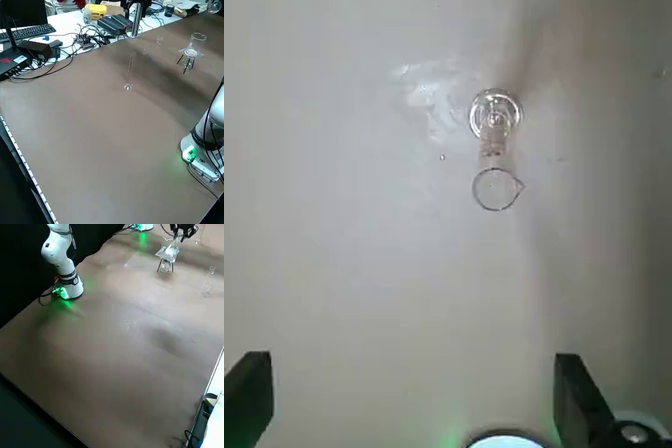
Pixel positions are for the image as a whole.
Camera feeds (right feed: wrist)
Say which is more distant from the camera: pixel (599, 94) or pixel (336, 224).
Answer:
pixel (336, 224)
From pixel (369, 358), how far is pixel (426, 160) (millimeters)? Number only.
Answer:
302
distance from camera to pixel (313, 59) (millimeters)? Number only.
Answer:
519
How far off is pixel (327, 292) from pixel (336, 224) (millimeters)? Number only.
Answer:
103
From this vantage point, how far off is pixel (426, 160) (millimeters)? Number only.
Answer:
556
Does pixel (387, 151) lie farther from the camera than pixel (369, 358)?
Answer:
No.
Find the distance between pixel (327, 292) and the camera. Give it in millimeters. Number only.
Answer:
642
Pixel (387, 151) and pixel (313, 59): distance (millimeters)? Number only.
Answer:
130
